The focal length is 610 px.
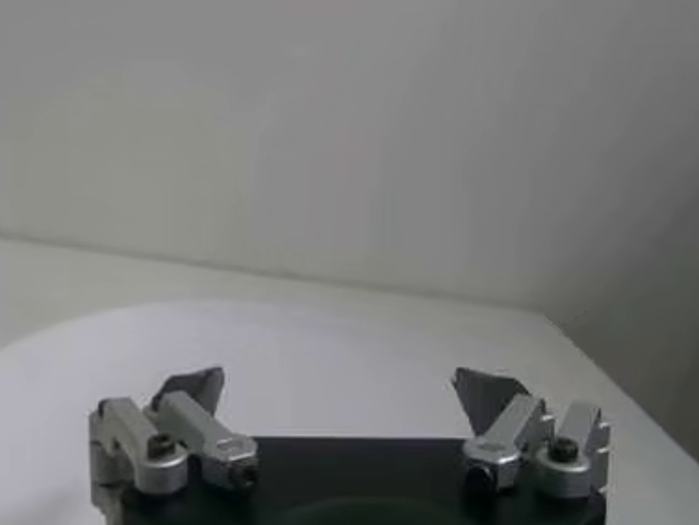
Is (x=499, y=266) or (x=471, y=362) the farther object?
(x=499, y=266)

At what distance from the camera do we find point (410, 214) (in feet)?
2.065

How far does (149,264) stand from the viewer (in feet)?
1.988

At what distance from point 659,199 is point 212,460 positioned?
2.056 ft

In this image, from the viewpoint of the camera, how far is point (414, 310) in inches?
23.99

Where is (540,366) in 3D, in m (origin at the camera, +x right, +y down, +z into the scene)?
(0.161, 0.088, 0.529)

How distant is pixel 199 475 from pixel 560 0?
1.885 feet

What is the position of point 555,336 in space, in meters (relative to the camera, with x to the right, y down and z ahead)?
(0.200, 0.072, 0.608)

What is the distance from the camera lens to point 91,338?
380mm

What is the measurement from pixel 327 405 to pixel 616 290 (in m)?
0.418

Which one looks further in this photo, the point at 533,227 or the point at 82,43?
the point at 533,227

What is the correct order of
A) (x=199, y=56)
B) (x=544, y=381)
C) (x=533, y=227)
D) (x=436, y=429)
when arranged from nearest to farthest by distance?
(x=436, y=429) < (x=544, y=381) < (x=199, y=56) < (x=533, y=227)

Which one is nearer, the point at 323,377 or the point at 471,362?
the point at 323,377

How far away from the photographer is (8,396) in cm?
30.6

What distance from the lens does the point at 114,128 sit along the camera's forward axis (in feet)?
1.898

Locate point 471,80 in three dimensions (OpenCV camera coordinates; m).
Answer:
(0.118, -0.177, 0.591)

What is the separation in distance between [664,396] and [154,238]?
0.596 meters

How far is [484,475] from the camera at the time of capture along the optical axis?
147 millimetres

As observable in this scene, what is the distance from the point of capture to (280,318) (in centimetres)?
45.7

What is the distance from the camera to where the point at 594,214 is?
0.645 m

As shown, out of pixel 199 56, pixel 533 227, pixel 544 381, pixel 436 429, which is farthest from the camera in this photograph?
pixel 533 227

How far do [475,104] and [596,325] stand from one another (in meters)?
0.281

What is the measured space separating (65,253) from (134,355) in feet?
0.853
